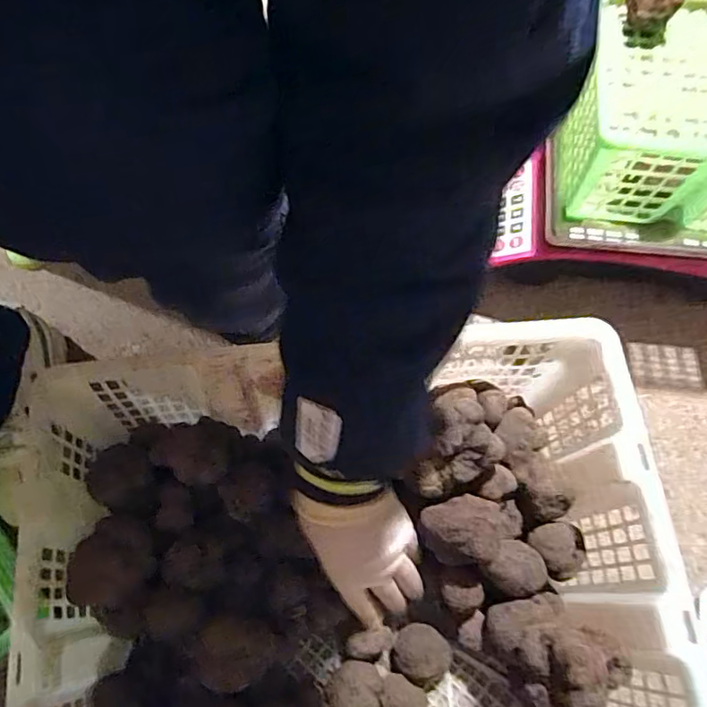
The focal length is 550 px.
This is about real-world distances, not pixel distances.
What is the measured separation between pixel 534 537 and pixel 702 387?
0.303 metres

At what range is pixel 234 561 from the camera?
0.479 m

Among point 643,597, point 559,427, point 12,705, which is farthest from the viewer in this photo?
point 559,427

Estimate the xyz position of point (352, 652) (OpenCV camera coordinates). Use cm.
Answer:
(-0.1, 26.8, 45.6)

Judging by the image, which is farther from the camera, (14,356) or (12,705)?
(14,356)

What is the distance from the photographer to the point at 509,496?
48.0 centimetres

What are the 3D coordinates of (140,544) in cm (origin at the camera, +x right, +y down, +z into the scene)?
(-18.4, 16.6, 43.2)

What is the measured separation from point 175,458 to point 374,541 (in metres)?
0.184

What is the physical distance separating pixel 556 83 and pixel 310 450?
22.3 cm

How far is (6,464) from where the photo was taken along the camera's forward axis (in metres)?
0.493

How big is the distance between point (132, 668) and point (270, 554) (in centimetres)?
16.3

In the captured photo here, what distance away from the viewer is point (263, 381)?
0.472 meters

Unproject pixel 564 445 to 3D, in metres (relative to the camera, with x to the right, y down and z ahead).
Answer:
(0.183, 0.087, 0.512)

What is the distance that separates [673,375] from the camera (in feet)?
2.122

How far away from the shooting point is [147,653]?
44.5 cm

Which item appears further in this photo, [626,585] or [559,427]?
[559,427]

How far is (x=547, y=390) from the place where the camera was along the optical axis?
52.7cm

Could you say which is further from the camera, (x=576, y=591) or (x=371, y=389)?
(x=576, y=591)

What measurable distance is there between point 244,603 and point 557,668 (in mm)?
258

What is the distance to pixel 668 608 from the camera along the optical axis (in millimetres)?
390

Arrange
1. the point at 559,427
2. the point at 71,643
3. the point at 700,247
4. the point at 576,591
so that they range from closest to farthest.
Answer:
the point at 71,643 → the point at 576,591 → the point at 559,427 → the point at 700,247

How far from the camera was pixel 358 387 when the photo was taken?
35.6cm

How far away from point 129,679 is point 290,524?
20.2 cm
